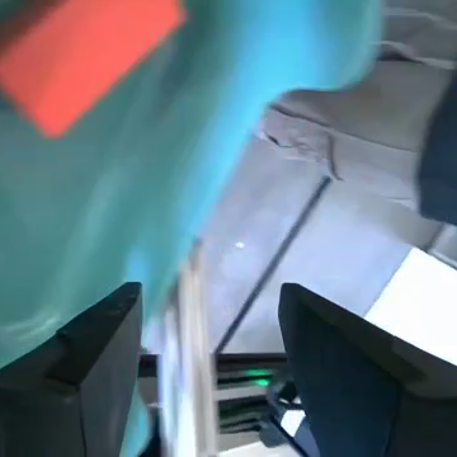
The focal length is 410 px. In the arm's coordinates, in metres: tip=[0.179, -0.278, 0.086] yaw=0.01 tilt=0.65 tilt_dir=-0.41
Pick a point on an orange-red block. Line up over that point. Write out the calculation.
Orange-red block: at (83, 57)
Going straight down, the gripper lands at: (73, 170)
Offset right in the image ≈ 0.000 m
Offset up in the image ≈ 0.051 m
Image right, in the arm's axes = (cos(yaw), sin(yaw)) = (cos(0.01), sin(0.01)) = (1.000, 0.010)
Image up, in the arm's axes = (-sin(yaw), cos(yaw)) = (-0.010, 1.000)
Move = offset right × image right + offset up × image up = 0.000 × (1.000, 0.010) + 0.051 × (-0.010, 1.000) = (-0.001, 0.051) m
Goal = tip + move = (0.179, -0.278) + (-0.001, 0.051) = (0.178, -0.227) m
Length of the move = √((-0.001)² + 0.051²) = 0.051 m
Already lined up (within 0.02 m)? 0.051 ≥ 0.02, so no
